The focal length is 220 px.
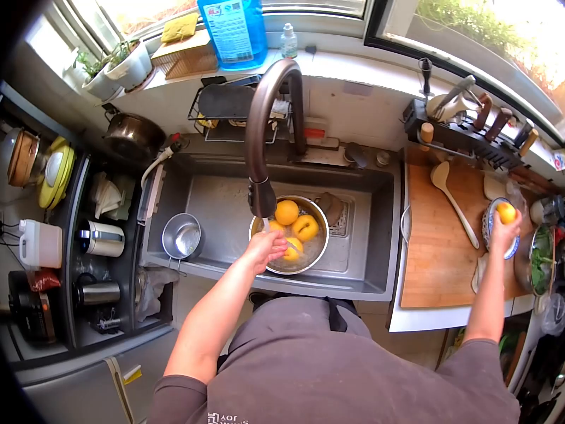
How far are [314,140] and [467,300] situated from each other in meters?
0.686

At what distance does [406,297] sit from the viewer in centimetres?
48.3

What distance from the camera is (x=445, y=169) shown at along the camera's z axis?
49.3cm

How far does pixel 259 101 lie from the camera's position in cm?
23.7

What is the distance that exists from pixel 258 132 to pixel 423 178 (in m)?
0.512

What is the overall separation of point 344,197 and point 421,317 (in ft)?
1.635

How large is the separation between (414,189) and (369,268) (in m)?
0.315

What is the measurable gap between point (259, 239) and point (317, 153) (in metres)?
0.311

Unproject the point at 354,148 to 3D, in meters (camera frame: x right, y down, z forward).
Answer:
(0.195, -0.177, 0.560)

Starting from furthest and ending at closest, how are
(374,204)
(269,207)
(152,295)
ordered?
(152,295) > (374,204) > (269,207)

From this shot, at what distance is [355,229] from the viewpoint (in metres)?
0.756

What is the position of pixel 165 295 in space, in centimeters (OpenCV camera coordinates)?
(-82.2, 56.3, 126.7)

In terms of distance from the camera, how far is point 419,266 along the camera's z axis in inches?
19.44

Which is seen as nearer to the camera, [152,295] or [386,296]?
[386,296]

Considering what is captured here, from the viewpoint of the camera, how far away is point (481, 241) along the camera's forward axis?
1.505ft

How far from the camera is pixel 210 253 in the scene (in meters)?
0.801

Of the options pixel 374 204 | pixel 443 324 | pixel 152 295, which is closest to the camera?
pixel 443 324

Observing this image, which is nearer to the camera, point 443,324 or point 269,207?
point 269,207

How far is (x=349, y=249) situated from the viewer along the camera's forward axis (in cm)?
74.8

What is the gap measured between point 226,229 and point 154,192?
0.312 m

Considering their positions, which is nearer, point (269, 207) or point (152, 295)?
point (269, 207)

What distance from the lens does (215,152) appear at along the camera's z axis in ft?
2.171

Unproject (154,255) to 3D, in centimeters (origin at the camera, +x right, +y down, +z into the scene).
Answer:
(-43.0, 13.9, 62.6)
